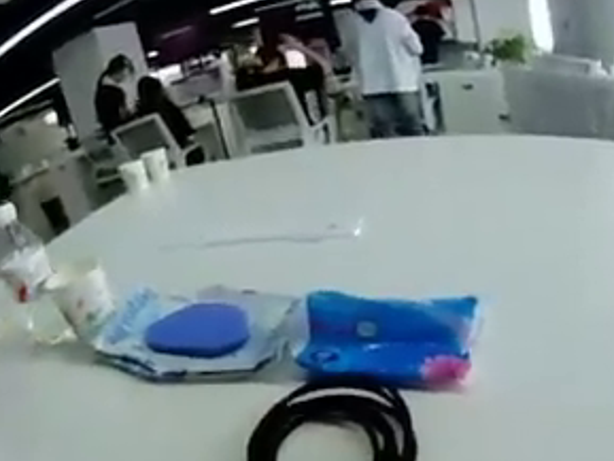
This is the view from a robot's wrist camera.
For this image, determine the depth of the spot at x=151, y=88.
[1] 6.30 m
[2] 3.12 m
[2] 3.12 m
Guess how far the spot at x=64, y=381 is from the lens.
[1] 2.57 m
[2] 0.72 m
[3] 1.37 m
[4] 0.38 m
[4] 0.38 m
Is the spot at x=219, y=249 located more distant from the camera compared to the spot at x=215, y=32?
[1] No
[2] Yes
[1] No
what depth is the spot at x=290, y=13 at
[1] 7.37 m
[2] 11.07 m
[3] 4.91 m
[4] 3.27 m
[4] 3.27 m
